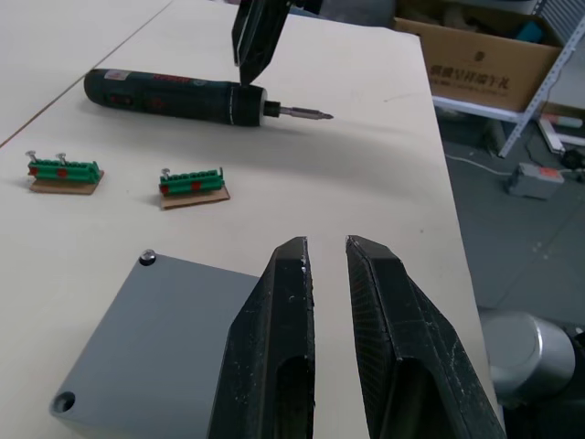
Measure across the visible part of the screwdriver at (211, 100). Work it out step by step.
Actual size ≈ 22.8 cm
Endpoints: (84, 83), (332, 117)
Size in the image = √((332 − 84)² + (117 − 83)²) = 250 px
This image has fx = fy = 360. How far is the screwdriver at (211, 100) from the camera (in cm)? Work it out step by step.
Distance = focal length × actual size ÷ size in the image = 360 × 22.8 ÷ 250 = 32.8 cm
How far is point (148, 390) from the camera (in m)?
0.134
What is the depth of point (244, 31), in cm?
28.2
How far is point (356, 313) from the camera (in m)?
0.081
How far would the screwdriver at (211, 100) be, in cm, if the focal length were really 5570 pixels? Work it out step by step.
Distance = focal length × actual size ÷ size in the image = 5570 × 22.8 ÷ 250 = 508.0 cm
